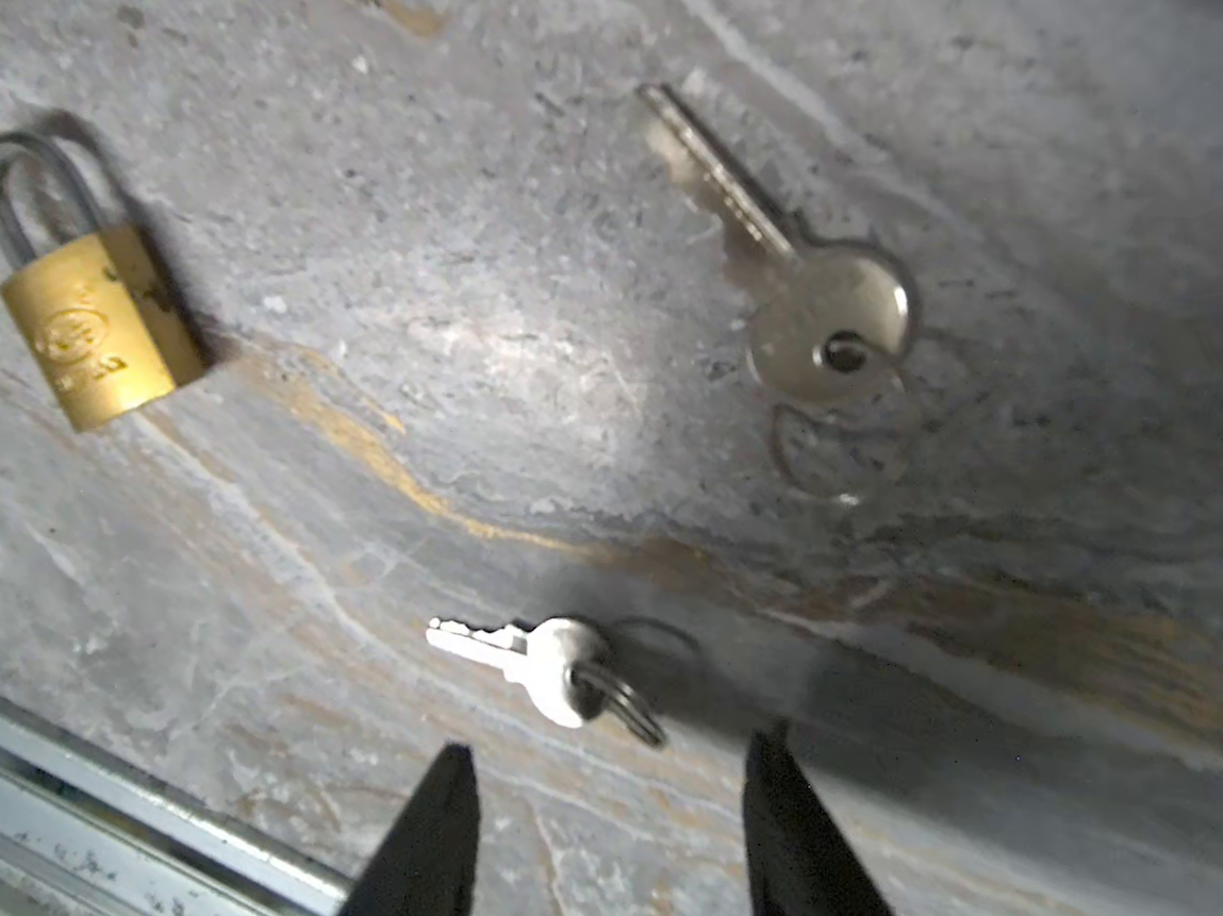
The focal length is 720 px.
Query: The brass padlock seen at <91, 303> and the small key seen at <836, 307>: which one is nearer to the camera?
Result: The small key
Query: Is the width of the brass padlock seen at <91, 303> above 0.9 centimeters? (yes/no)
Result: Yes
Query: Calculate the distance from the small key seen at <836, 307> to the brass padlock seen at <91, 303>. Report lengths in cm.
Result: 10.6 centimeters
